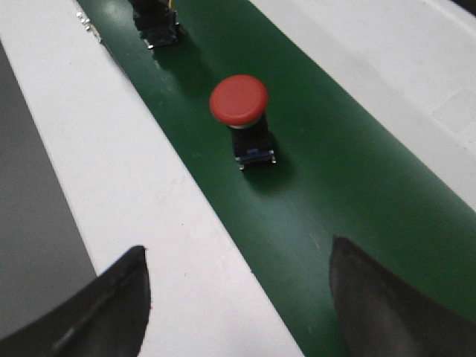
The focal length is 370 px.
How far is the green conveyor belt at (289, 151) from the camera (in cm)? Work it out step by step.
Actual size ≈ 14.2 cm
Opposite edges: (210, 203), (360, 106)
Size in the image = √((360 − 210)² + (203 − 106)²) = 179 px
Distance = focal length × actual size ÷ size in the image = 370 × 14.2 ÷ 179 = 29.4 cm
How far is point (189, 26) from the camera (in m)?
0.372
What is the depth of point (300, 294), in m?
0.246
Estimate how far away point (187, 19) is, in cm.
37.6
